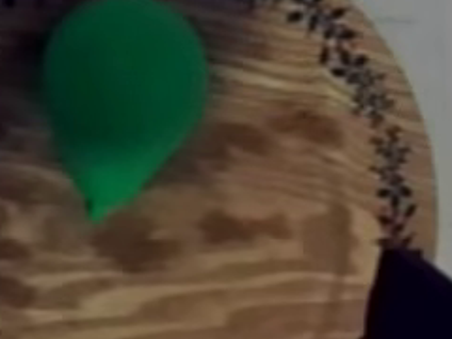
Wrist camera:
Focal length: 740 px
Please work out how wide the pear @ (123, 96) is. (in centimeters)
6.2 centimeters
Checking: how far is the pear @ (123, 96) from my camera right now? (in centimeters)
25.1 centimeters
